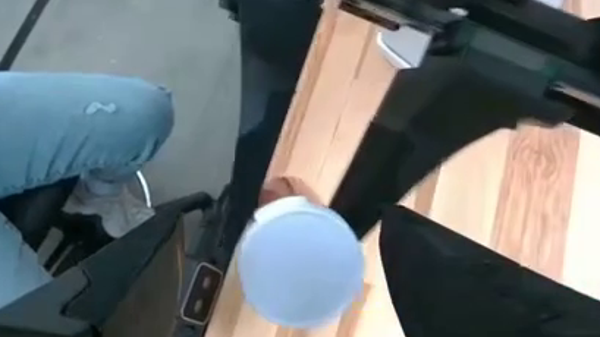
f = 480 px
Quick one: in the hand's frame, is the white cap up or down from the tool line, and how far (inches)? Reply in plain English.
The end-effector-frame vertical offset from the gripper line to the white cap comes out to 0.5 inches down.

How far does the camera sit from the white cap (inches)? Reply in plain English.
The white cap has a depth from the camera of 4.6 inches.

